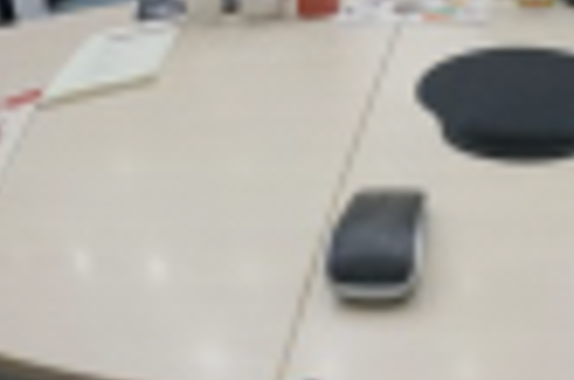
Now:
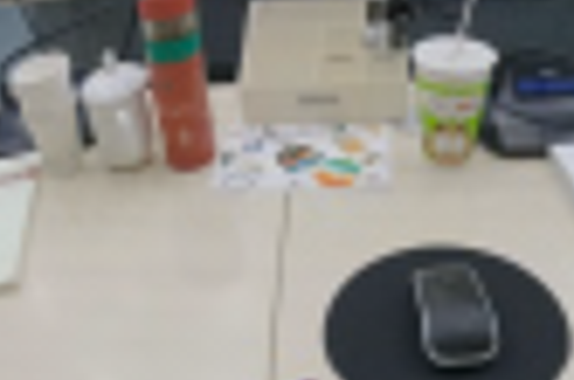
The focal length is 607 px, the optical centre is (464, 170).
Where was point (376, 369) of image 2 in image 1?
[457, 103]
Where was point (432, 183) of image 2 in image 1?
[520, 20]
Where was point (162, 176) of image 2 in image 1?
[293, 23]
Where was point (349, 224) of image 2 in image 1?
[447, 38]
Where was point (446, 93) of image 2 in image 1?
out of view
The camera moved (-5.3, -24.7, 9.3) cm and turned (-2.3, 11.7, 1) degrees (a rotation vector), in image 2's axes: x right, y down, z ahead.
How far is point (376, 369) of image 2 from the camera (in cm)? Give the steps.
Match in image 1: (457, 103)
Lens distortion: too large to triangulate
Depth by eye ~ 46.7 cm
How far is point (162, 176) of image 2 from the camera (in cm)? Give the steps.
Match in image 1: (293, 23)
Lens distortion: too large to triangulate
Depth by eye ~ 65.8 cm
